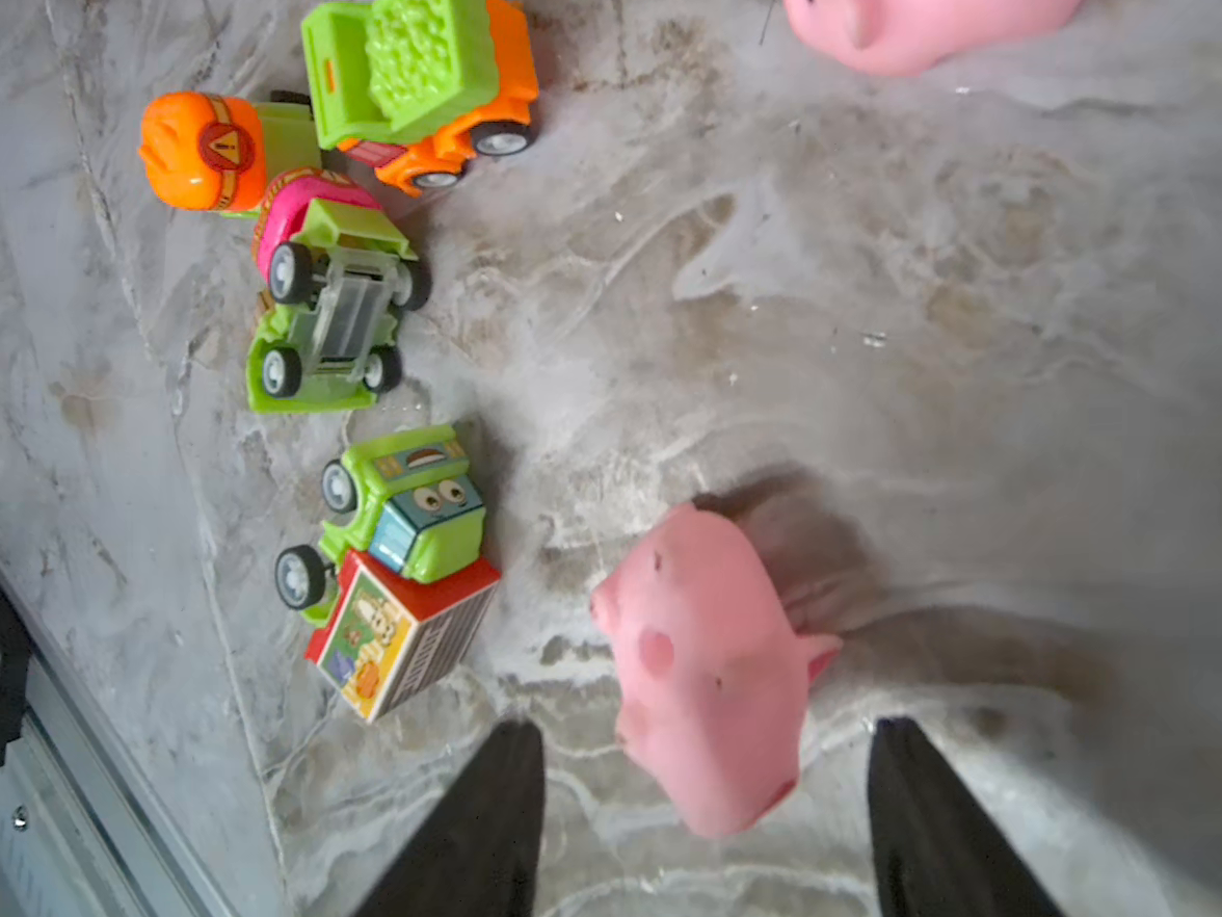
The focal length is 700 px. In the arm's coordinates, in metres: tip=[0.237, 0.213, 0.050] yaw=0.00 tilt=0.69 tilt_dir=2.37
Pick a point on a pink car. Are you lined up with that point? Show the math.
Pink car: pixel (329, 289)
Going straight down, the gripper lands at: (749, 719)
Offset right in the image ≈ -0.105 m
Offset up in the image ≈ 0.064 m
Image right, in the arm's axes = (cos(yaw), sin(yaw)) = (cos(0.00), sin(0.00)) = (1.000, 0.000)
Image up, in the arm's axes = (-sin(yaw), cos(yaw)) = (0.000, 1.000)
Move = offset right × image right + offset up × image up = -0.105 × (1.000, 0.000) + 0.064 × (0.000, 1.000) = (-0.105, 0.064) m
Goal = tip + move = (0.237, 0.213) + (-0.105, 0.064) = (0.132, 0.277) m
Distance to move = √((-0.105)² + 0.064²) = 0.123 m
Lined up (within 0.02 m)? 0.123 ≥ 0.02, so no
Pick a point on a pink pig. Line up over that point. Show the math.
Pink pig: pixel (704, 645)
Going straight down, the gripper lands at: (749, 719)
Offset right in the image ≈ -0.007 m
Offset up in the image ≈ 0.010 m
Image right, in the arm's axes = (cos(yaw), sin(yaw)) = (cos(0.00), sin(0.00)) = (1.000, 0.000)
Image up, in the arm's axes = (-sin(yaw), cos(yaw)) = (0.000, 1.000)
Move = offset right × image right + offset up × image up = -0.007 × (1.000, 0.000) + 0.010 × (0.000, 1.000) = (-0.007, 0.010) m
Goal = tip + move = (0.237, 0.213) + (-0.007, 0.010) = (0.230, 0.223) m
Distance to move = √((-0.007)² + 0.010²) = 0.012 m
Lined up to begin with (within 0.02 m)? 0.012 < 0.02, so yes
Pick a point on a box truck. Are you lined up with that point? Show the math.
Box truck: pixel (394, 559)
Going straight down, the gripper lands at: (749, 719)
Offset right in the image ≈ -0.082 m
Offset up in the image ≈ 0.011 m
Image right, in the arm's axes = (cos(yaw), sin(yaw)) = (cos(0.00), sin(0.00)) = (1.000, 0.000)
Image up, in the arm's axes = (-sin(yaw), cos(yaw)) = (0.000, 1.000)
Move = offset right × image right + offset up × image up = -0.082 × (1.000, 0.000) + 0.011 × (0.000, 1.000) = (-0.082, 0.011) m
Goal = tip + move = (0.237, 0.213) + (-0.082, 0.011) = (0.155, 0.224) m
Distance to move = √((-0.082)² + 0.011²) = 0.083 m
Lined up (within 0.02 m)? 0.083 ≥ 0.02, so no
